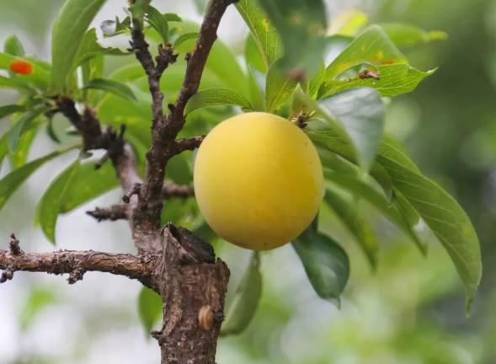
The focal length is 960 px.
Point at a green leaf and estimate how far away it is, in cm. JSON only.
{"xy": [441, 221], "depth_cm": 38.3}
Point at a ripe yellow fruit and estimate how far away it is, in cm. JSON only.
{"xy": [258, 181], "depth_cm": 33.6}
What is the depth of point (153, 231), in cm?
39.7
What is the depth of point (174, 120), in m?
0.36
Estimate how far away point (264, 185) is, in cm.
33.6
